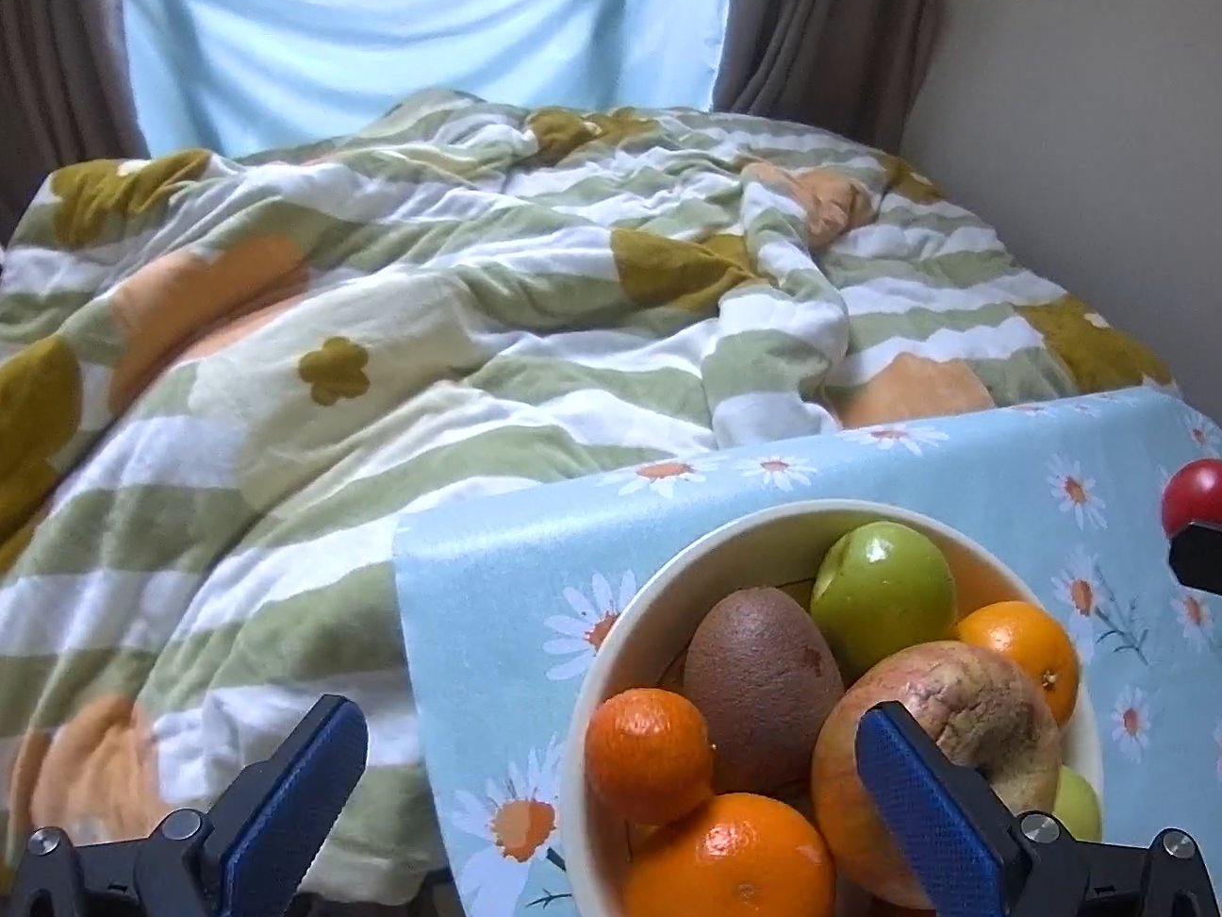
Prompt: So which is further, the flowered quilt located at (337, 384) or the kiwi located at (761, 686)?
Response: The flowered quilt is further.

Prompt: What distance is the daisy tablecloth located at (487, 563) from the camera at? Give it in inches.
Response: Depth: 8.5 inches.

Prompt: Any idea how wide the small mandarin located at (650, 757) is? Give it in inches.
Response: 1.3 inches wide.

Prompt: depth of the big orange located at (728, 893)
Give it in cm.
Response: 11.6 centimetres or so.

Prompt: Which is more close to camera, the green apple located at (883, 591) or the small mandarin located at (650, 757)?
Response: The small mandarin is closer to the camera.

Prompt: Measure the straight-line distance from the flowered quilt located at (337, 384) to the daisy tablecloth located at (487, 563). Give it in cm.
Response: 34.6 centimetres or so.

